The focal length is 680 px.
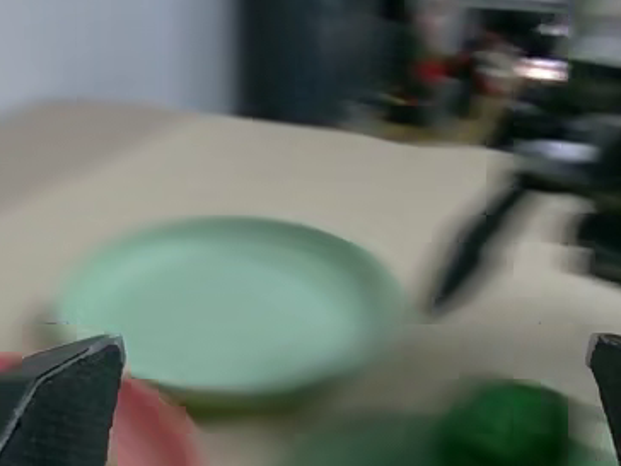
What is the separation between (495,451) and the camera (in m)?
0.236

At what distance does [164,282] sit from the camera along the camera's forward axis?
1.401 feet

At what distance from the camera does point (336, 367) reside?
330 millimetres

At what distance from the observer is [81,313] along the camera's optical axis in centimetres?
37.4

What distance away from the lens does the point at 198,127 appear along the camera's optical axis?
2.656 feet

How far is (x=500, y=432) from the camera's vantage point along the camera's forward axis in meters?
0.241

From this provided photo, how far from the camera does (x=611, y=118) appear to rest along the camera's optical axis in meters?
0.244

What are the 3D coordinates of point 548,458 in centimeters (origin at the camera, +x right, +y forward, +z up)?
(8.7, 23.8, -8.2)

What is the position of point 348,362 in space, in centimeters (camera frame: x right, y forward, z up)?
(2.0, 33.7, -6.6)

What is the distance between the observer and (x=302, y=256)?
0.457m

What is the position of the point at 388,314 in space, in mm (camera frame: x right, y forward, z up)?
(44, 378, -47)

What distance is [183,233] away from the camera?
18.61 inches
